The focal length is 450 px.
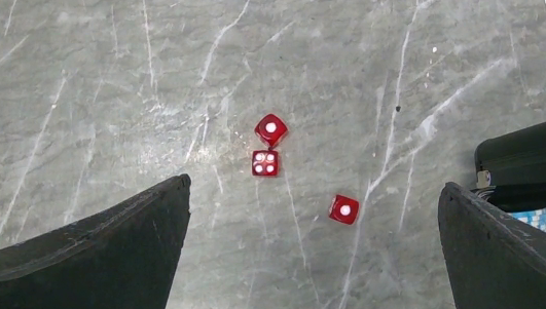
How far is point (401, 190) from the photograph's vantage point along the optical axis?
0.321 m

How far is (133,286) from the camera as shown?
0.114m

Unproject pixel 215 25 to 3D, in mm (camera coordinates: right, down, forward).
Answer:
(-41, -95, 331)

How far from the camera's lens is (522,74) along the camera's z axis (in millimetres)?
325

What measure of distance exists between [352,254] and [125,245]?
234 mm

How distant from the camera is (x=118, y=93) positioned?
329mm

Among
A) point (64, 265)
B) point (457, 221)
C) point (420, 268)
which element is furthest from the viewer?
point (420, 268)

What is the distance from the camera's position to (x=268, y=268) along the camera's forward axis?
319mm

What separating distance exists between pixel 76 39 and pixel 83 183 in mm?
102

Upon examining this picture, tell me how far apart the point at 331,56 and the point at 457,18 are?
105 millimetres

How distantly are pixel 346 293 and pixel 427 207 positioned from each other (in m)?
0.086

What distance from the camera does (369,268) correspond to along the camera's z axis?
0.318 metres

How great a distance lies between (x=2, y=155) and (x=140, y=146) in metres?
0.091

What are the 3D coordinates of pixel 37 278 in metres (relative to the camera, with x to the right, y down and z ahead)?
(-0.038, 0.020, 0.079)

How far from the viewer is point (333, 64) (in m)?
0.328

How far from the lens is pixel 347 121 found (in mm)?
325

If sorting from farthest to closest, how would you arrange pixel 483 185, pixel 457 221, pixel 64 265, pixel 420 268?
pixel 420 268, pixel 483 185, pixel 457 221, pixel 64 265

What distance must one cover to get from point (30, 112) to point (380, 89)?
24.9 centimetres

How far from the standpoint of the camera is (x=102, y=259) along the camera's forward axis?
0.326ft

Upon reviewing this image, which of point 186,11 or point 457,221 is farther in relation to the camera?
point 186,11

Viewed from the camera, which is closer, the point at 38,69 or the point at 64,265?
the point at 64,265

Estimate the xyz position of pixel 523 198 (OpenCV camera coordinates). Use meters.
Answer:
(0.169, 0.030, 0.281)

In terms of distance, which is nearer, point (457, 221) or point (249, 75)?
point (457, 221)
